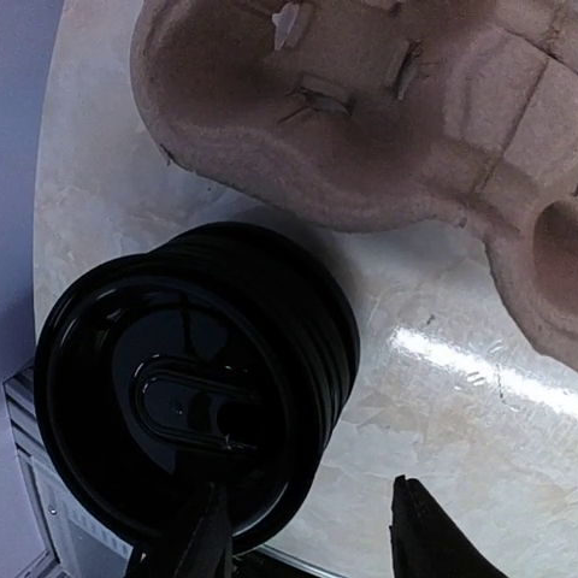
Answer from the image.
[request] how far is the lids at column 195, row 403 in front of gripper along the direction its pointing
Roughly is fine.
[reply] About 3 centimetres
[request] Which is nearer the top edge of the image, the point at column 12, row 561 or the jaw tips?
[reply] The jaw tips
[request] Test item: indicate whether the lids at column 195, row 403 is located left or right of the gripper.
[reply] Left
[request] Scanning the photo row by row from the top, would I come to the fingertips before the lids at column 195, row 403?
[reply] No
